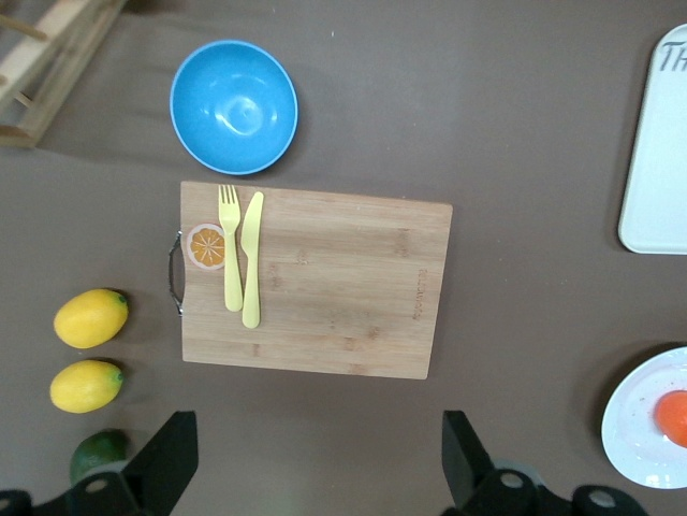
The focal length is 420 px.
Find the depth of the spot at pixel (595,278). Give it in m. ~0.551m.
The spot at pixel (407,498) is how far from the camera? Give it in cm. ~62.9cm.
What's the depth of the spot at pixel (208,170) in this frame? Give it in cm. ~50.5cm.
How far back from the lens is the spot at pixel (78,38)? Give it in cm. ~44.9cm.
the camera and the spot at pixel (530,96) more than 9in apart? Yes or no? Yes.
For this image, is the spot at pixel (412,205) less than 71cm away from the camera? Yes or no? Yes.
